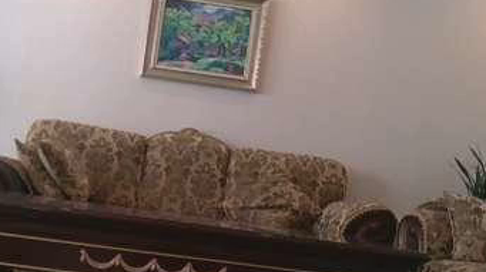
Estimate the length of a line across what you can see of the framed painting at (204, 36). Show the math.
Actual size ≈ 77.2 cm
Edge pixels: (149, 29), (262, 44)
Size in the image = √((262 − 149)² + (44 − 29)²) = 114 px
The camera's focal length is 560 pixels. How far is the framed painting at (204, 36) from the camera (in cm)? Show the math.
Depth = focal length × actual size / size in the image = 560 × 77.2 / 114 = 379.2 cm
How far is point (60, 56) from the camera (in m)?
3.76
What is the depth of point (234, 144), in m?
3.79
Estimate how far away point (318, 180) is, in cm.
348.8
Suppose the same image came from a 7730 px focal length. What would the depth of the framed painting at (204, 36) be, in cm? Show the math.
Depth = focal length × actual size / size in the image = 7730 × 77.2 / 114 = 5234.7 cm
